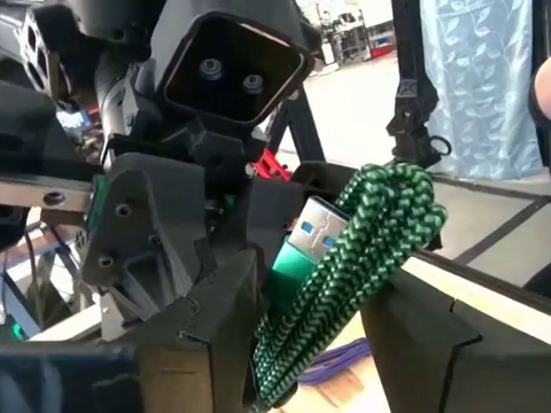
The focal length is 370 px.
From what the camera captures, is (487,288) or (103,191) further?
(487,288)

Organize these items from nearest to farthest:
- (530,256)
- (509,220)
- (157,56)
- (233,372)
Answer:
(233,372) → (157,56) → (530,256) → (509,220)

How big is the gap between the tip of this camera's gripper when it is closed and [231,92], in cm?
8.0

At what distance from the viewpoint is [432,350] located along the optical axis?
6.5 cm

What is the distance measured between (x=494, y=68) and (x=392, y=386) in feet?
8.51

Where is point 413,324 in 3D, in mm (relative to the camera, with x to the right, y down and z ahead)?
(27, 23, 71)

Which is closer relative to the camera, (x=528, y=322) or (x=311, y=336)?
(x=311, y=336)

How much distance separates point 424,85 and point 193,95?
2.133 feet

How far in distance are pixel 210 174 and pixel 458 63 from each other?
2.59 m

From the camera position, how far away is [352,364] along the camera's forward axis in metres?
0.39

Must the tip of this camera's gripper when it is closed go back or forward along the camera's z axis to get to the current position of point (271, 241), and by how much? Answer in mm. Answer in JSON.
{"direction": "forward", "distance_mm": 34}

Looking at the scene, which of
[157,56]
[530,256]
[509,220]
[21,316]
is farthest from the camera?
[509,220]

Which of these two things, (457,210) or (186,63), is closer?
(186,63)

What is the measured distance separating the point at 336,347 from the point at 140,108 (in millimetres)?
365

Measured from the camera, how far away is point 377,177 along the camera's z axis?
9.2 cm

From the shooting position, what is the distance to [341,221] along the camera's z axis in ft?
0.32

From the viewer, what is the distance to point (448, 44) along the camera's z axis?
7.492ft

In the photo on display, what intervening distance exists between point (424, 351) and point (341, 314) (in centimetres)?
2.9

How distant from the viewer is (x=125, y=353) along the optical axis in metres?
0.03

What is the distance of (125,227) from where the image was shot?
128 mm

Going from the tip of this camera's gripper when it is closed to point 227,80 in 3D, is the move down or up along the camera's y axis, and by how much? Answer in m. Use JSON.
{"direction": "up", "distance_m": 0.068}

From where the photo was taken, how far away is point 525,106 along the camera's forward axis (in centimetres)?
215.8

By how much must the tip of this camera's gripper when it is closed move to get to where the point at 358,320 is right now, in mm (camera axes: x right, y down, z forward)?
(90, 118, 338)

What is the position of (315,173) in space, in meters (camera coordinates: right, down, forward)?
(0.019, -0.016, 0.183)

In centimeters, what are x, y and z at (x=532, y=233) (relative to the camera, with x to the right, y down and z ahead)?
(120.3, 12.7, 172.6)

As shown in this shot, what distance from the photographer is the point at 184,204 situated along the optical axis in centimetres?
12.2

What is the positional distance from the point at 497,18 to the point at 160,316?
102.32 inches
